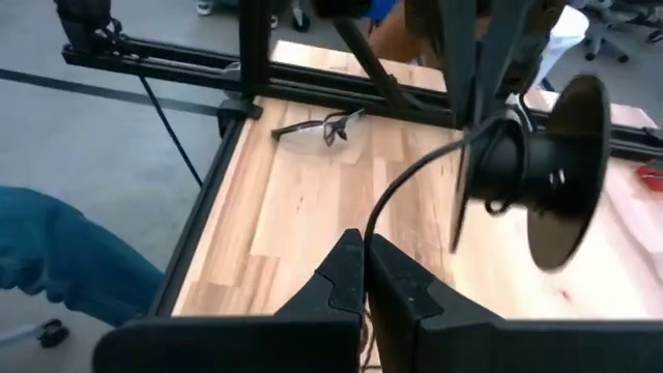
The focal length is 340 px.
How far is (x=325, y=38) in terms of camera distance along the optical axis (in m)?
2.220

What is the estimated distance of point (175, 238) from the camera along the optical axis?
3.771 feet

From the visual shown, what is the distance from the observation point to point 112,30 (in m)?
0.490

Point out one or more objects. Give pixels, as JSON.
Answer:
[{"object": "cord", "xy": [369, 225]}]

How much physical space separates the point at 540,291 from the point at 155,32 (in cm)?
224.6

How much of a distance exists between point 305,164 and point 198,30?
199.0 cm

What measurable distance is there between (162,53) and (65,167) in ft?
3.501

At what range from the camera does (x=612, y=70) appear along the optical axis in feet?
8.915

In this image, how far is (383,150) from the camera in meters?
0.476

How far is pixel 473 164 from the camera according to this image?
0.369 feet

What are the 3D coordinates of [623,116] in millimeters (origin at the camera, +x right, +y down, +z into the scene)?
(565, -140, 645)

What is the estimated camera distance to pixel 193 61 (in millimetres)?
533

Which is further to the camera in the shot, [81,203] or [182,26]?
[182,26]

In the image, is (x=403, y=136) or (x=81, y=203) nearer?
(x=403, y=136)

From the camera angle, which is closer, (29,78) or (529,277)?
(529,277)

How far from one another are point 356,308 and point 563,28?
178.9cm

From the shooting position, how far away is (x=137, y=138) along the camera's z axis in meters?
1.416

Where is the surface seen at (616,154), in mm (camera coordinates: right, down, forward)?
(475, -56, 554)
